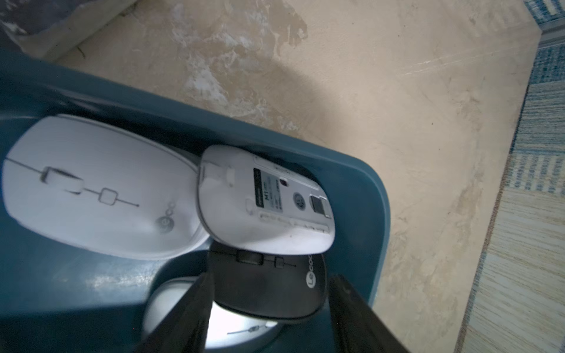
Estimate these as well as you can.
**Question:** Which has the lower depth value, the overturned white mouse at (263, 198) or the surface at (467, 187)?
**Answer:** overturned white mouse at (263, 198)

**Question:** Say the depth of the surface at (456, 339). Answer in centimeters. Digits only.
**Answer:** 40.0

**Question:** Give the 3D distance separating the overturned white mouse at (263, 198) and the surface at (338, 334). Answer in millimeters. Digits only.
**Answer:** 68

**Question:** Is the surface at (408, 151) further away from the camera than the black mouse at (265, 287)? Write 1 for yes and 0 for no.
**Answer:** 1

